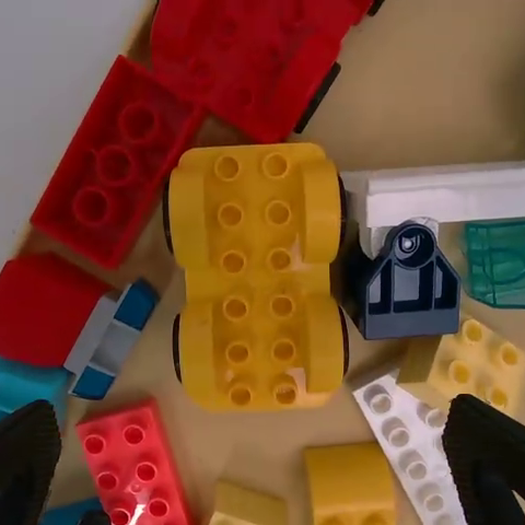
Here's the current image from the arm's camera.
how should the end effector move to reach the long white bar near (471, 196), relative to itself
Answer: right: 6.8cm, up: 3.4cm and forward: 5.8cm
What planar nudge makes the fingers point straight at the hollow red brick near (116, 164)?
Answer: left: 4.8cm and up: 3.9cm
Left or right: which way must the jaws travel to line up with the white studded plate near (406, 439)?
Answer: right
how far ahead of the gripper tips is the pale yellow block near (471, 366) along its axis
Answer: 5.2cm
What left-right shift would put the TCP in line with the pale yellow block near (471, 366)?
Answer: right: 7.9cm
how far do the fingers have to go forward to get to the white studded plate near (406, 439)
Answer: 5.7cm
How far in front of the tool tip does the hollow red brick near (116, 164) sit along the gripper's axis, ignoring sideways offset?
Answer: 8.1cm
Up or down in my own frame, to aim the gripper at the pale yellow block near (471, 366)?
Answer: down
